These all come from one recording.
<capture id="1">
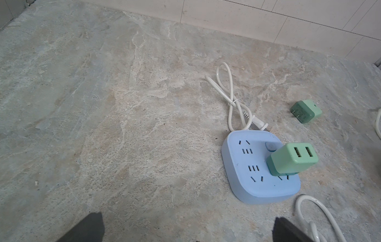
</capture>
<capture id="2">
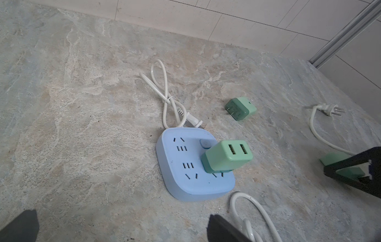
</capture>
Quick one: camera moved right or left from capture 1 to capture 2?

Right

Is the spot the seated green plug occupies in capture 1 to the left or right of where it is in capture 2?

Right

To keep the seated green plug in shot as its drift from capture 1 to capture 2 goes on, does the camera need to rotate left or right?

Left

